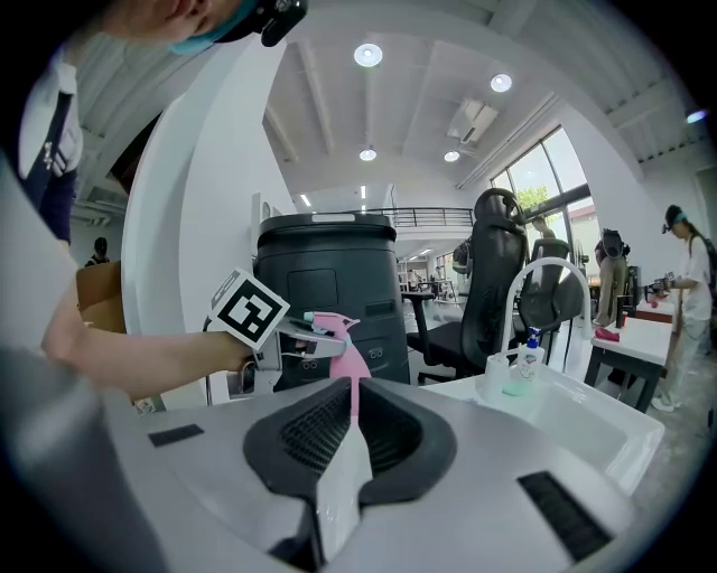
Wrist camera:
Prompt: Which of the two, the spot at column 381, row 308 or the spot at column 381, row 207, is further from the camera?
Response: The spot at column 381, row 207

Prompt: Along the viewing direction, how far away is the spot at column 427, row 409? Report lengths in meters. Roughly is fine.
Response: 0.06 metres

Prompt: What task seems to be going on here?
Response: Handling a spray bottle near a sink

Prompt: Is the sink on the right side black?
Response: No, the sink is white.

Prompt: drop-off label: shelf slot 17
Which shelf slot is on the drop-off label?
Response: Shelf slot 17

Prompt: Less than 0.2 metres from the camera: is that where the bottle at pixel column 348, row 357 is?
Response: No

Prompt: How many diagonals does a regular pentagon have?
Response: A regular pentagon has five diagonals.

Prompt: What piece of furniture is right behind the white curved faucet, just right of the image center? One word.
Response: Chair

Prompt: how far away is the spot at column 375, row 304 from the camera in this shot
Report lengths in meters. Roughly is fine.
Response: 0.59 metres

